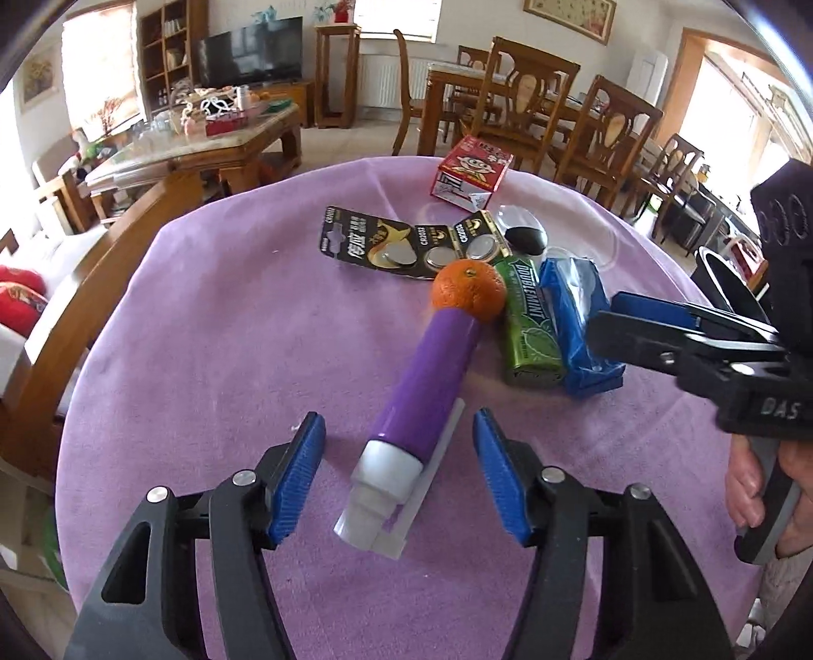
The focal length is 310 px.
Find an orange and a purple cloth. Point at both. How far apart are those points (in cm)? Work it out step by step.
Orange: pixel (470, 292), depth ≈ 13.9 cm
Purple cloth: pixel (214, 356), depth ≈ 13.7 cm
Offset across the image ≈ 12.8 cm
Depth offset = 13.9 - 13.7 = 0.2 cm
Distance = √(offset across the image² + depth offset²) = √(12.8² + 0.2²) = 12.8 cm
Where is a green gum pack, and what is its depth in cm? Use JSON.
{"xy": [531, 325], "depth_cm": 13.9}
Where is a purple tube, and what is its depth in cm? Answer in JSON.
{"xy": [432, 366], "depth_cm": 12.3}
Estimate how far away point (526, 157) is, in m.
1.387
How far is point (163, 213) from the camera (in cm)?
58.0
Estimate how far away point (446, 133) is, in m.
2.348
